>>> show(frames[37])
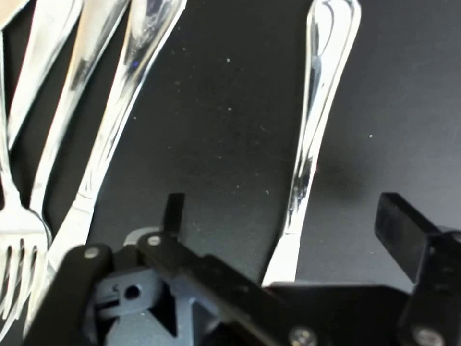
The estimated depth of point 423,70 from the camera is seventeen centimetres.
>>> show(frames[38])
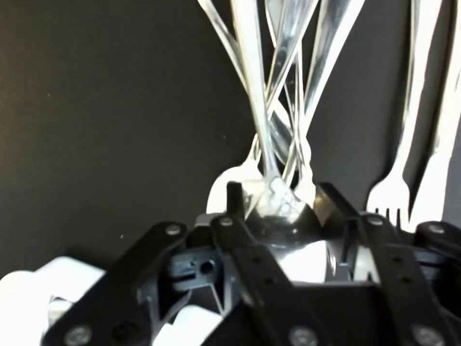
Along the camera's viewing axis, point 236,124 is twenty-one centimetres out.
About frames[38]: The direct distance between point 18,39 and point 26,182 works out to nine centimetres.
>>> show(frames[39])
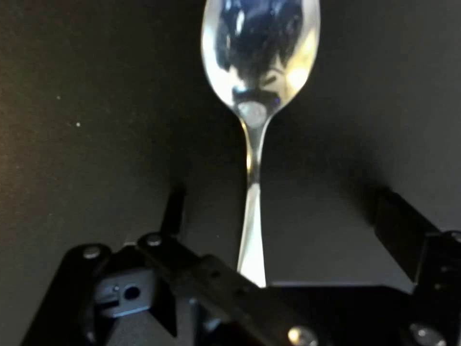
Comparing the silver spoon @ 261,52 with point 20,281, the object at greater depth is point 20,281.
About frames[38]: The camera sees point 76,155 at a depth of twenty-two centimetres.
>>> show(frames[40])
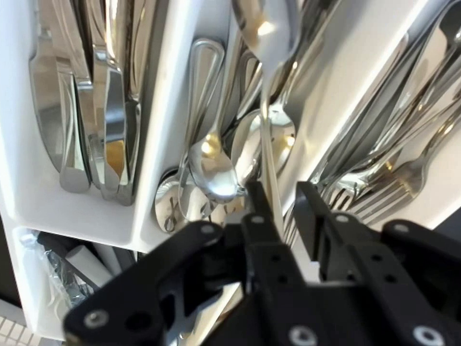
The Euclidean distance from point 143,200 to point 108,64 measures nine centimetres.
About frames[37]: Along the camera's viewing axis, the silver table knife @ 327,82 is seventeen centimetres out.
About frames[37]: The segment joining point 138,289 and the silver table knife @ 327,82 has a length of twelve centimetres.
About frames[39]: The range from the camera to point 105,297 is ten centimetres.
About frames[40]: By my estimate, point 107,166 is twenty-five centimetres from the camera.
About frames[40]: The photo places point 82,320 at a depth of eight centimetres.
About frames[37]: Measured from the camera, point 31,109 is seventeen centimetres away.
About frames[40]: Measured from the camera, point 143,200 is twenty-four centimetres away.
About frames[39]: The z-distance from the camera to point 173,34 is thirteen centimetres.
